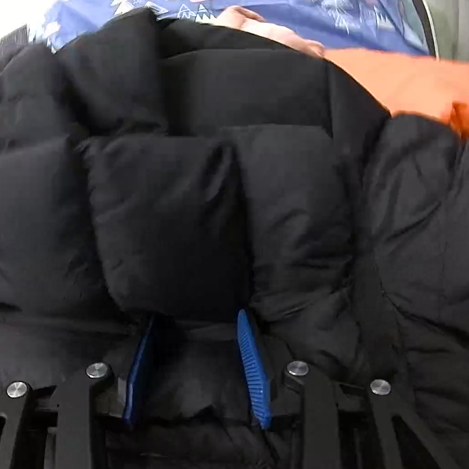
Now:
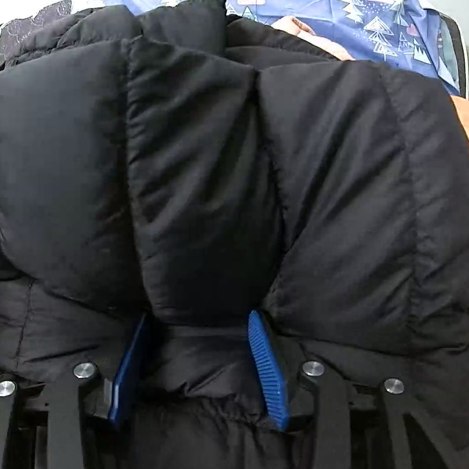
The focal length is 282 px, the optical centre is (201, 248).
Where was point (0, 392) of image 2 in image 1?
on the gripper
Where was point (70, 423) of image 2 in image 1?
on the gripper
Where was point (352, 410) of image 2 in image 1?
on the gripper
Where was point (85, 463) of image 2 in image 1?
on the gripper
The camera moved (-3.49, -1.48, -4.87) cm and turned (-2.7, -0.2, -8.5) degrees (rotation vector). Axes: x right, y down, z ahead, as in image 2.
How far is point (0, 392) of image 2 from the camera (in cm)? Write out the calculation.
Match in image 1: it moves with the camera, so can't triangulate
Estimated depth ≈ 5.7 cm
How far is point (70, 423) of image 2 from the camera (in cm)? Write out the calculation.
Match in image 1: it moves with the camera, so can't triangulate
Estimated depth ≈ 5.2 cm
